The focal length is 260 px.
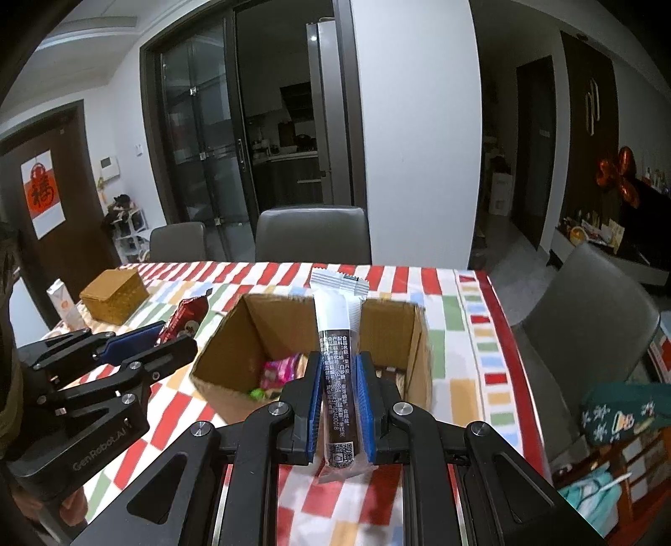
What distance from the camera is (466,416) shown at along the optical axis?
30.2 cm

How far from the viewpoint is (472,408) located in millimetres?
309

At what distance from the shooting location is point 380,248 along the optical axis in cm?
144.8

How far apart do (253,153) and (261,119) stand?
54.7 centimetres

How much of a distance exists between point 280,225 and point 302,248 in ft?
0.340

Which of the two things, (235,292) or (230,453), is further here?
(235,292)

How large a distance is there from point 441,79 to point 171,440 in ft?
4.954

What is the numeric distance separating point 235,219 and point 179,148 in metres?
0.729

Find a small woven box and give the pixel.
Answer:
(113, 300)

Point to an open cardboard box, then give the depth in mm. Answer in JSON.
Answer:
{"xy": [226, 336], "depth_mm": 290}

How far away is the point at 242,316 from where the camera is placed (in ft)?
1.060

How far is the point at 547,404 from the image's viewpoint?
0.480m

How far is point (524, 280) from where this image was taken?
172.7 cm

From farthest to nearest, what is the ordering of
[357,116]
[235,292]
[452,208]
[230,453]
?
1. [452,208]
2. [357,116]
3. [235,292]
4. [230,453]

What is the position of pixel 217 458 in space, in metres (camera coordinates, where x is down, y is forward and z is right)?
(0.050, 0.059, -0.036)

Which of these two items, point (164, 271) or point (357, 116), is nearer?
point (164, 271)

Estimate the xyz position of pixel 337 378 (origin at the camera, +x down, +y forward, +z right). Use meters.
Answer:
(0.039, 0.108, -0.001)

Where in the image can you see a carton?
(65, 304)

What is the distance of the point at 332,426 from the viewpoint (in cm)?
10.2

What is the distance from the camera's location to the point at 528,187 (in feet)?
7.300
